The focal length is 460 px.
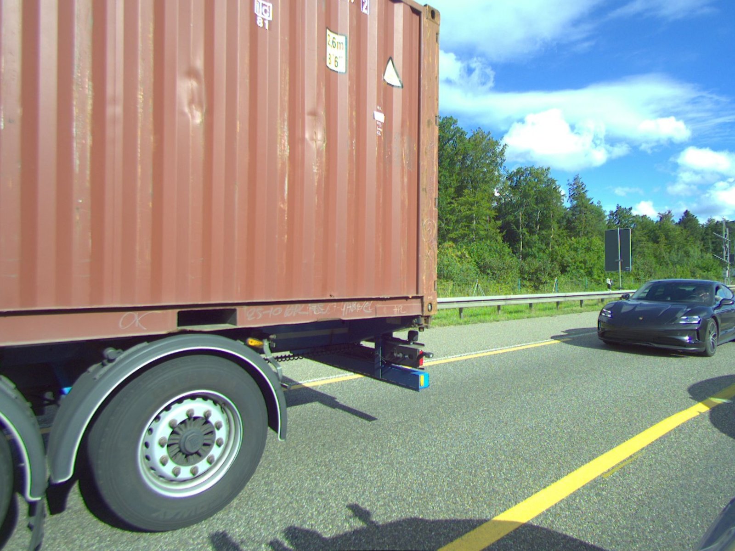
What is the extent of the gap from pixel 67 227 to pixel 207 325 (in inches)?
47.5

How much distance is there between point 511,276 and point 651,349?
20.0 m

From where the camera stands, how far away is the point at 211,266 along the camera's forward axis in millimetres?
2833

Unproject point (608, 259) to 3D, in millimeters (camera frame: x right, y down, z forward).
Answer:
(12000, -754, 22273)

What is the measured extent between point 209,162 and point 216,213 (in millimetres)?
293

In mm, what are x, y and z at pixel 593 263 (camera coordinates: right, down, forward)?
(19508, -1010, 38615)

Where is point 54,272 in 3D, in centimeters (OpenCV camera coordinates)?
(-153, -1, 229)

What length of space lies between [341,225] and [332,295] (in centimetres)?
50

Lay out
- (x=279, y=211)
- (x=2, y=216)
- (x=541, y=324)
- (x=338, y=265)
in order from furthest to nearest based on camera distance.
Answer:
(x=541, y=324), (x=338, y=265), (x=279, y=211), (x=2, y=216)

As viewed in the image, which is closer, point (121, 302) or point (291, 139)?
point (121, 302)

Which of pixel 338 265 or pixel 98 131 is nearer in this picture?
pixel 98 131

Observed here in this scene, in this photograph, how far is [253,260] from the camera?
9.55 feet

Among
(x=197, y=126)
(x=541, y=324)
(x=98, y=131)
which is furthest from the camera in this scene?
(x=541, y=324)

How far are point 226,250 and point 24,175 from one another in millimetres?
1051

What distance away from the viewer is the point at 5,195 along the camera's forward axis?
7.10 feet

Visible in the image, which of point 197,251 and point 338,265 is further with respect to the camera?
point 338,265

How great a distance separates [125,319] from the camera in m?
2.51

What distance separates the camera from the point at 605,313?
9187 mm

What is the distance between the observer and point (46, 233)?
2255mm

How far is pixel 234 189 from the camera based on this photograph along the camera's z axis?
2881 mm

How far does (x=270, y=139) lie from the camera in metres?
2.97

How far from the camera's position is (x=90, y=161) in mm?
2334

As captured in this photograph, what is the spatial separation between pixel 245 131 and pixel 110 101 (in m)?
0.74
